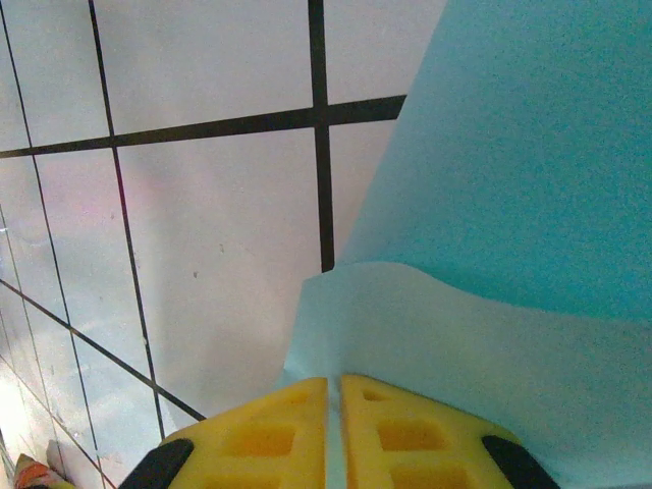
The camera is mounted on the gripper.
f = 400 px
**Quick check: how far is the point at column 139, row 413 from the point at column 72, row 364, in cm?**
9.0 cm

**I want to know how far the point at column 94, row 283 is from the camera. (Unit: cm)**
19.0 cm

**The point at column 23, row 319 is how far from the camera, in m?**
0.311 m

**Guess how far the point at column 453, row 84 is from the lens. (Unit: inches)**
2.4 in

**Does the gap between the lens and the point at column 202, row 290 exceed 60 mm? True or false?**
true

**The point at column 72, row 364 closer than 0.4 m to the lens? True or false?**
true

